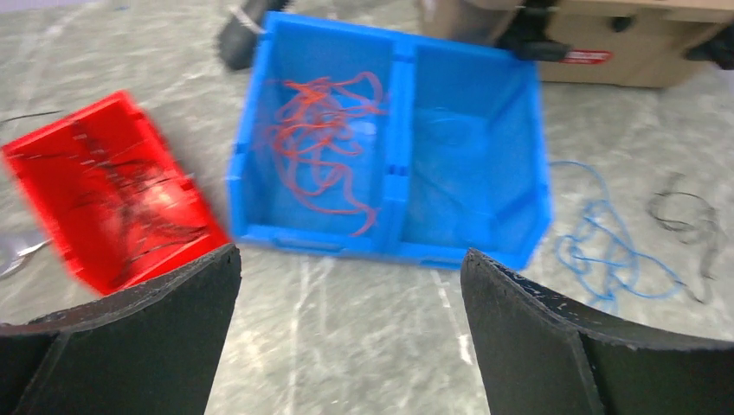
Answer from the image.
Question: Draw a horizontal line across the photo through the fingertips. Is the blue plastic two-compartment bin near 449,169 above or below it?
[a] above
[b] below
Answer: a

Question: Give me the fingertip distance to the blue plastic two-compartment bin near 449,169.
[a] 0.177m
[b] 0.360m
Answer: b

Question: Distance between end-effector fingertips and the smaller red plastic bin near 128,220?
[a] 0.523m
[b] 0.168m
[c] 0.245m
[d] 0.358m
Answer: d

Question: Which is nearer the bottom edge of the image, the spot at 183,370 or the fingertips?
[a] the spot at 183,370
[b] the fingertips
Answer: a

